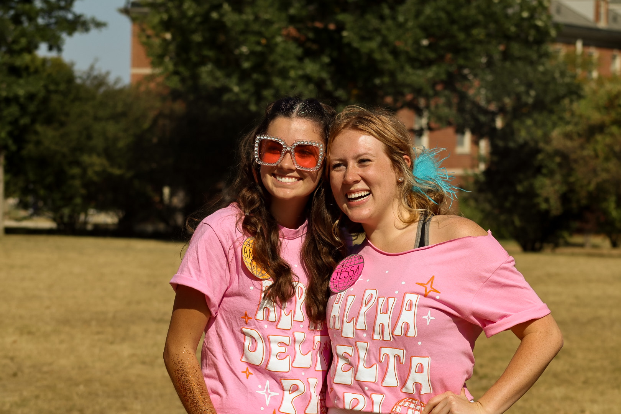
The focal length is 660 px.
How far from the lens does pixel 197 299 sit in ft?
7.83

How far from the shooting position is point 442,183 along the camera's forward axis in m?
2.64

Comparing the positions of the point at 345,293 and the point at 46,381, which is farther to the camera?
the point at 46,381

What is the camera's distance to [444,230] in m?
2.39

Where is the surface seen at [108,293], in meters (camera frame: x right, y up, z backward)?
(-3.82, -1.63, -12.48)

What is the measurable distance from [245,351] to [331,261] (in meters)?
0.49

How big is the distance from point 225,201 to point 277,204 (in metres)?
0.23

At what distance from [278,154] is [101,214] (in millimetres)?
29940

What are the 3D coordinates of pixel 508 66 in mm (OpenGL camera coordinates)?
(6907, 4888, -23031)

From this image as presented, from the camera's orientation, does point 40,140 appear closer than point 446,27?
No

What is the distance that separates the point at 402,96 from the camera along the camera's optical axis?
71.7ft

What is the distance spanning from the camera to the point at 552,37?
22.9 metres

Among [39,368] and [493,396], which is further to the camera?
[39,368]

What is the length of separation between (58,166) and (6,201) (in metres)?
25.5

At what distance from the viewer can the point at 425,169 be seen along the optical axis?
2.63 m

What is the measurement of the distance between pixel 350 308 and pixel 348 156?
1.87 feet

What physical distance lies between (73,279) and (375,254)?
12815mm

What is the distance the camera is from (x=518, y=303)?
7.38 ft

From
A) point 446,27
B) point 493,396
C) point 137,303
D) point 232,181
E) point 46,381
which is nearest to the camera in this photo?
point 493,396

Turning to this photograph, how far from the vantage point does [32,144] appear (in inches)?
1087

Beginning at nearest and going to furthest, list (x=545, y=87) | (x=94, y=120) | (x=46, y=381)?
(x=46, y=381) < (x=545, y=87) < (x=94, y=120)

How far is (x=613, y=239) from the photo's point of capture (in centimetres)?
3259

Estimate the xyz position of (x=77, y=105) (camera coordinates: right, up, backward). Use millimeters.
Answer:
(-10075, 4379, -28516)
